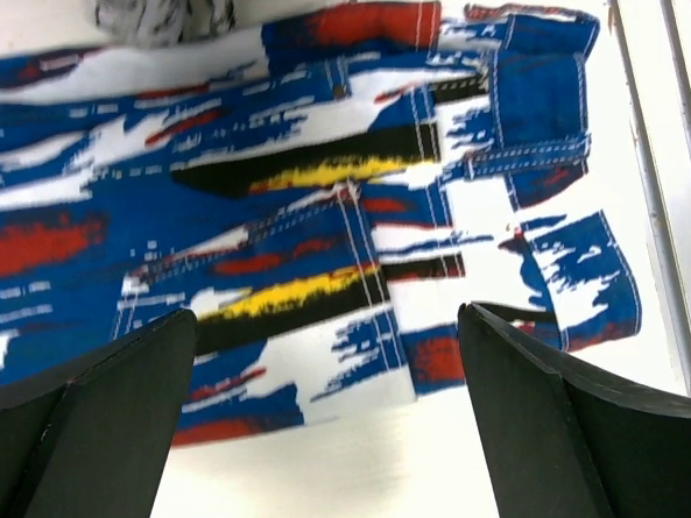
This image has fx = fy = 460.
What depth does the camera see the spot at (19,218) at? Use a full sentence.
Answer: From the lens, the spot at (19,218) is about 10.2 inches away.
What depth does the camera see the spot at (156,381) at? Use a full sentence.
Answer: From the lens, the spot at (156,381) is about 4.6 inches away.
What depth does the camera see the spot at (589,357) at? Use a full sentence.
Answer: From the lens, the spot at (589,357) is about 10.3 inches away.
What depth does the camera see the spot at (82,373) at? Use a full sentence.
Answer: From the lens, the spot at (82,373) is about 3.6 inches away.
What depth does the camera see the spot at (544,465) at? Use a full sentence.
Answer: From the lens, the spot at (544,465) is about 3.4 inches away.
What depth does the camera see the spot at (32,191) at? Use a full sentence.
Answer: From the lens, the spot at (32,191) is about 10.3 inches away.
